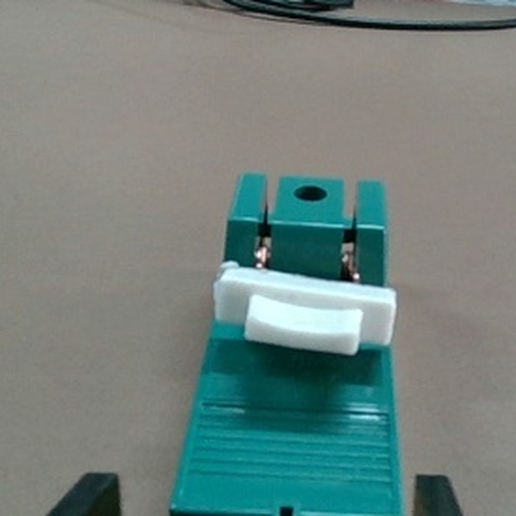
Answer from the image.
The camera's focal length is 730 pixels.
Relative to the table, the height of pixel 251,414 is 0.030 meters.
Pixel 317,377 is 0.030 meters above the table.
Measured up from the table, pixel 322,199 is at 0.048 meters.
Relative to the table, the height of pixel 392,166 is 0.000 meters.
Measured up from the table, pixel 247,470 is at 0.030 meters.
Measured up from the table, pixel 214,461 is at 0.029 meters.
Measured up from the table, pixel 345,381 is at 0.031 meters.
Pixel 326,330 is 0.048 meters above the table.
